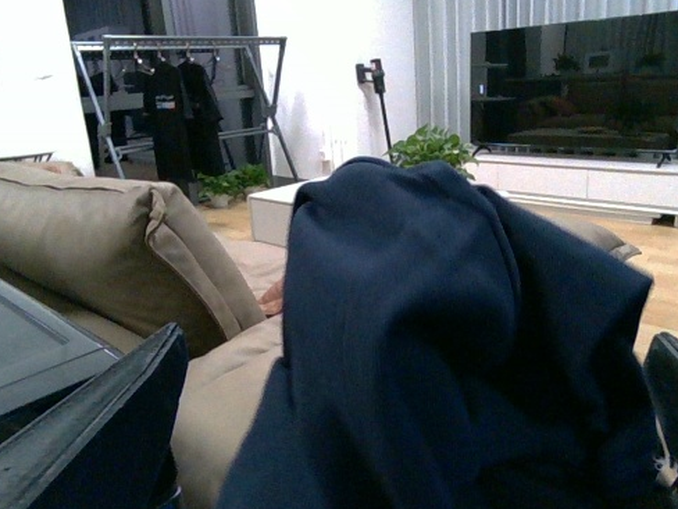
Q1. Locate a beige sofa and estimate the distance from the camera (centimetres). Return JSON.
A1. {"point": [68, 238], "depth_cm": 80.2}

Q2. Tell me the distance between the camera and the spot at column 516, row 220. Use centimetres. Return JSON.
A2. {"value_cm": 17.1}

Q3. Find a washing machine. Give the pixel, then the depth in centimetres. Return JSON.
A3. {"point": null, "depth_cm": null}

